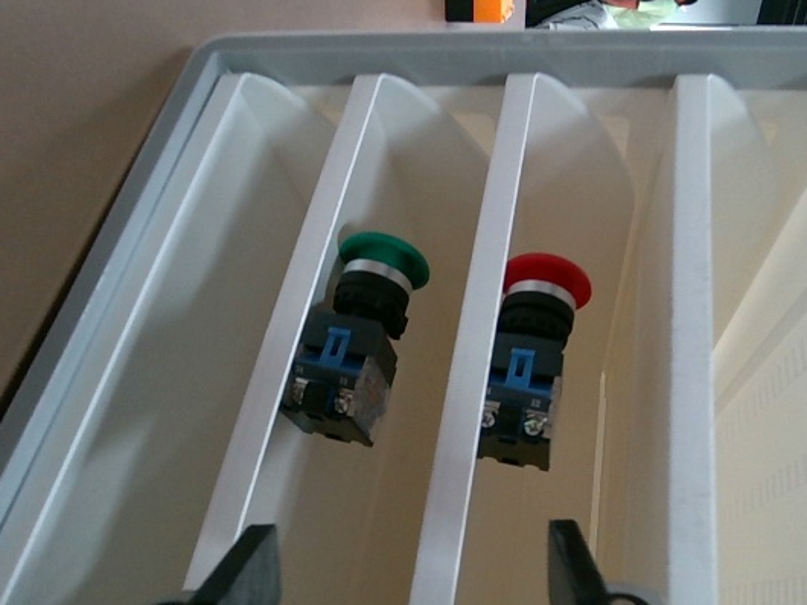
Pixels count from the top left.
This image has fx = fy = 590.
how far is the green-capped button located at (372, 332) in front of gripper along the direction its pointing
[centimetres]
5.0 cm.
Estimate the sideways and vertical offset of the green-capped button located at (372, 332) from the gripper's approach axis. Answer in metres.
Move the gripper 0.018 m left and 0.054 m up.
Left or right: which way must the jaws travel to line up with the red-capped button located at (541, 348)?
Right, that's it.
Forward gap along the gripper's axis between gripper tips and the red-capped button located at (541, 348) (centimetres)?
Roughly 5.2 cm.
